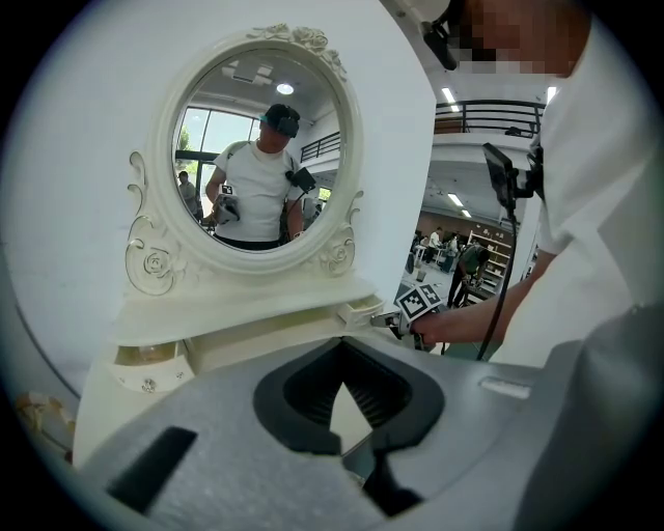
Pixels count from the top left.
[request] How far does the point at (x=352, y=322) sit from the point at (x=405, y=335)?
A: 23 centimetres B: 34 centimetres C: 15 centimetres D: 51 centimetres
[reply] C: 15 centimetres
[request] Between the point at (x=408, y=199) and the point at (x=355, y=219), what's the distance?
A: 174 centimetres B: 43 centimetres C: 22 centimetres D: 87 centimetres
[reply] B: 43 centimetres
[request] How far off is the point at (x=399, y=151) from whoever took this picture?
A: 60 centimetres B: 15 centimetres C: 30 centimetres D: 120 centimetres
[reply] A: 60 centimetres
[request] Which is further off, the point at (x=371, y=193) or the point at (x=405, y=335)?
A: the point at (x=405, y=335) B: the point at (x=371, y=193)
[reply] B: the point at (x=371, y=193)
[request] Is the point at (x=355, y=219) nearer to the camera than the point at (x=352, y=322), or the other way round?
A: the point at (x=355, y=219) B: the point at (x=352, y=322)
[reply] B: the point at (x=352, y=322)
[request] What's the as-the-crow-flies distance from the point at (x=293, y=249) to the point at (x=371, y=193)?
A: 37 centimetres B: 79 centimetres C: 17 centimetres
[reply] A: 37 centimetres
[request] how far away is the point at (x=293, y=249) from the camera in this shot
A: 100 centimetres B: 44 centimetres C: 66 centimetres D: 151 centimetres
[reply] B: 44 centimetres
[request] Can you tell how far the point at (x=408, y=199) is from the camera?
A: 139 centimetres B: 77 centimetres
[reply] B: 77 centimetres
